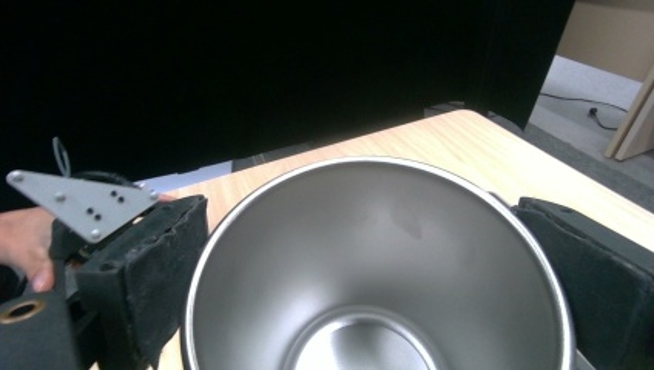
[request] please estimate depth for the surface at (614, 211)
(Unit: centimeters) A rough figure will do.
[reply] Roughly 38 cm from the viewpoint.
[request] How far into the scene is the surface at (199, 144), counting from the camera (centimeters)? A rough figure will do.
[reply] Roughly 96 cm.
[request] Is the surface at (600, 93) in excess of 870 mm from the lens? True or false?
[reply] True
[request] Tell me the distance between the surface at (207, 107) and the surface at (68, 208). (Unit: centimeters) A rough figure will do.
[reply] That's roughly 72 cm.
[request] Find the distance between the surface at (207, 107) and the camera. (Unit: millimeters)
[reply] About 909 mm from the camera.
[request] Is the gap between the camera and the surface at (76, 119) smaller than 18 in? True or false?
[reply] False
